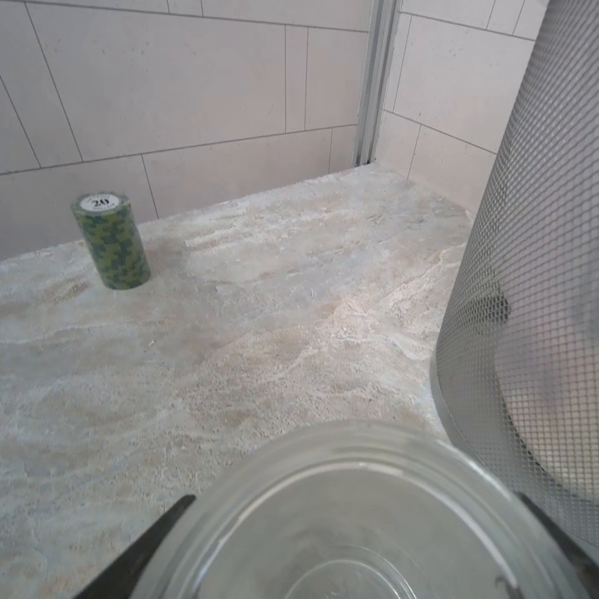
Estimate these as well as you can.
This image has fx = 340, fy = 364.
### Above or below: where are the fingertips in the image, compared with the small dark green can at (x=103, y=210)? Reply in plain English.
The fingertips appear below the small dark green can at (x=103, y=210) in the image.

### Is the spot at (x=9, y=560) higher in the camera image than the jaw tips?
No.

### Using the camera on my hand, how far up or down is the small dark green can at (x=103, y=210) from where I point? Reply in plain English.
Should be 4.0 centimetres up.

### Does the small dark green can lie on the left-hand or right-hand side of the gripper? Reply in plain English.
Hmm, left.

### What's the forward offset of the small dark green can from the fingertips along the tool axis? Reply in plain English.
21.2 centimetres from the fingertips.

